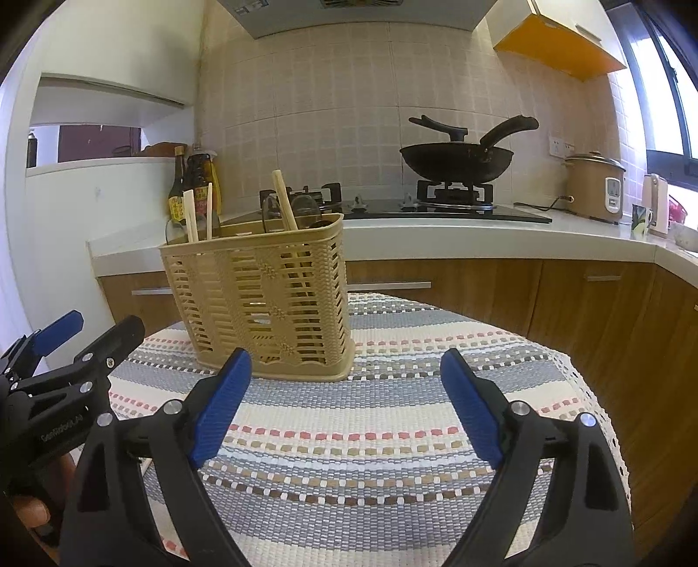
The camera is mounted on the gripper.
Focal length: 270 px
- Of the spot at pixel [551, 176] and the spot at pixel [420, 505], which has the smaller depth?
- The spot at pixel [420, 505]
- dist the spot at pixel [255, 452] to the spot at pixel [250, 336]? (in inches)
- 4.3 in
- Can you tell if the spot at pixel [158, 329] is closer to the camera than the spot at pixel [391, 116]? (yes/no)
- Yes
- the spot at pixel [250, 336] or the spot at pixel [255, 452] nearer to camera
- The spot at pixel [255, 452]
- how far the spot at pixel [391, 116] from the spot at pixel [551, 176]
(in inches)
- 28.4 in
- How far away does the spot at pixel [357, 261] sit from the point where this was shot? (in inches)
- 16.2 in
